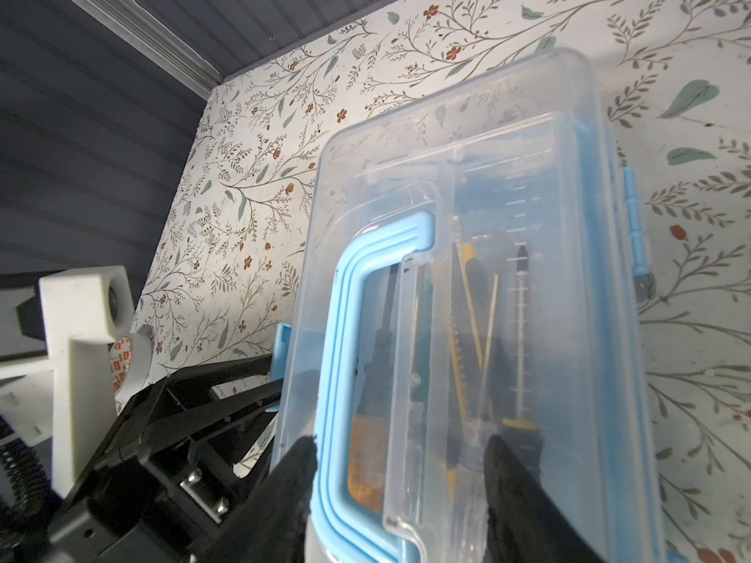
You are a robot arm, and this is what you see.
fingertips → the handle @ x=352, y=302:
65 millimetres.
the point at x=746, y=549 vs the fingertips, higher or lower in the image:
Lower.
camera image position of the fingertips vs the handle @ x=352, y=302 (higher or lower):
Lower.
